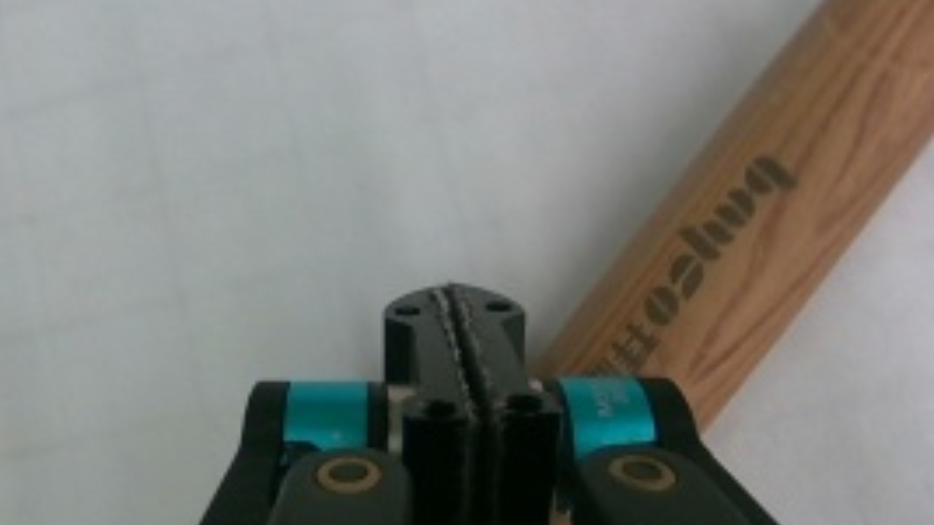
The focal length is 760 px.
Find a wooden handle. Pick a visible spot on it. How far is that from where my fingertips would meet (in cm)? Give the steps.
Where the fingertips would meet: pixel (428, 368), depth ≈ 11.2 cm
Wooden handle: pixel (704, 288), depth ≈ 9.9 cm
Ahead = object depth - fingertip depth = 9.9 - 11.2 = -1.3 cm
Right of the fingertips ≈ 3.5 cm
Down from the fingertips ≈ -1.1 cm
Straight-line distance = √(ahead² + right² + down²) = √((-1.3)² + 3.5² + (-1.1)²) = 3.9 cm
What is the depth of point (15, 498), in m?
0.12
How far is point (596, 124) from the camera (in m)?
0.12
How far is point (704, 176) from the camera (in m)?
0.10
